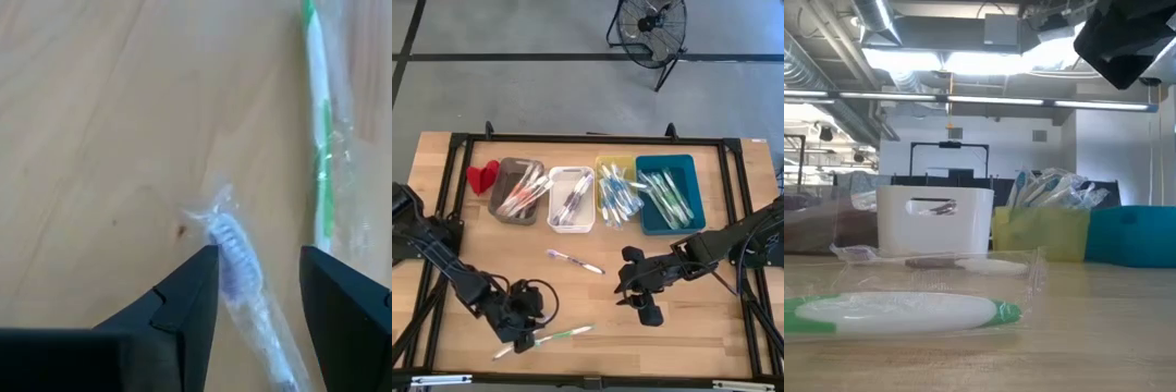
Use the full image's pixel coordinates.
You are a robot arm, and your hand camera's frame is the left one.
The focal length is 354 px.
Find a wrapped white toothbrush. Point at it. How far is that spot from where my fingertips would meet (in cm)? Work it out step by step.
Where the fingertips would meet: at (258, 261), depth ≈ 11.0 cm
Wrapped white toothbrush: at (240, 285), depth ≈ 13.3 cm
Forward = object depth − fingertip depth = 13.3 − 11.0 = 2.3 cm
Right of the fingertips ≈ -0.5 cm
Down from the fingertips ≈ 1.3 cm
Total distance = √(forward² + right² + down²) = √(2.3² + (-0.5)² + 1.3²) = 2.7 cm
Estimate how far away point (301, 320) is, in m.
0.14
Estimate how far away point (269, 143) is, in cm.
15.5
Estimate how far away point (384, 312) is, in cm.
6.5
